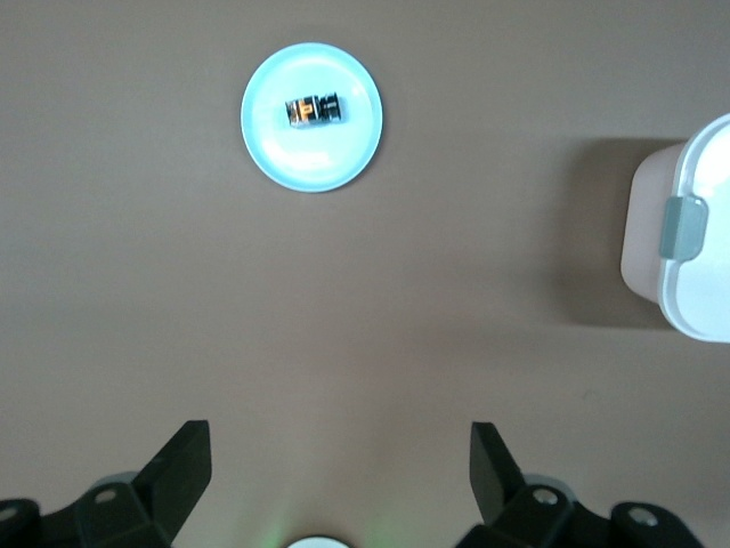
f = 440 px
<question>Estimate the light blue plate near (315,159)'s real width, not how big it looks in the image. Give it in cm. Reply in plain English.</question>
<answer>The real-world width of the light blue plate near (315,159) is close to 18.3 cm.</answer>
